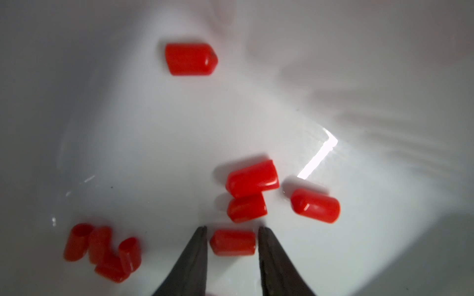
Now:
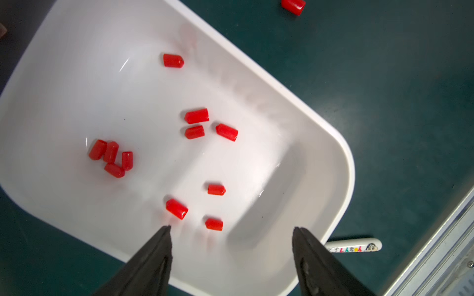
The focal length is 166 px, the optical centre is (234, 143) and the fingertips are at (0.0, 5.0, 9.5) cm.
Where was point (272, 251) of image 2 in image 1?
out of view
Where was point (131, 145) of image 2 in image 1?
[133, 228]
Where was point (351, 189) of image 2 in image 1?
out of view
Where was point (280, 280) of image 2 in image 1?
out of view
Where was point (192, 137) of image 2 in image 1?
[243, 219]
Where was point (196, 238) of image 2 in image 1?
out of view
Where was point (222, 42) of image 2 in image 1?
out of view
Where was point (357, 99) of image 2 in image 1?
out of view
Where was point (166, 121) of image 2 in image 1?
[189, 189]
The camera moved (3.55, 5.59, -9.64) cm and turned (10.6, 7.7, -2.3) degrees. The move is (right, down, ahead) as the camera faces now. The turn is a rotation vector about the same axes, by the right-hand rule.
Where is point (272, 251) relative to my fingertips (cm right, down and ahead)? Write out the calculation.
In image 1: out of view, so can't triangulate
Estimated depth: about 19.0 cm
Right of the camera: about 4.4 cm
Down from the camera: about 11.6 cm
Offset = (right, down, depth) - fingertips = (4.4, 11.6, 19.0) - (0.0, 5.0, 9.5) = (4.4, 6.6, 9.5) cm
Would the fingertips close on that exact spot? no
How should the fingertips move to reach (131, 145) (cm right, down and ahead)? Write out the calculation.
In image 1: (133, 228)
Lens distortion: small
With the camera's turn undone = (133, 228) rotated by (-10.6, -7.7, 2.3) degrees = (78, 278)
Disparity in y = 278 - 145 = 133 px
Pixels from centre = 278 - 143 = 135 px
Depth = (focal length * move down - pixels from centre * move ahead) / disparity = (166 * 5.59 - 135 * (-9.64)) / 133 = (927.94 - (-1301.4)) / 133 = 2229.34 / 133 = 16.8 cm
Right of the camera = (x - centre x) * depth / focal length = (131 - 234) * 16.8 / 166 = -10.4 cm
Down from the camera = (y - centre y) * depth / focal length = (145 - 143) * 16.8 / 166 = 0.2 cm
Offset = (right, down, depth) - fingertips = (-10.4, 0.2, 16.8) - (0.0, 5.0, 9.5) = (-10.4, -4.8, 7.3) cm
Would the fingertips close on that exact spot? no
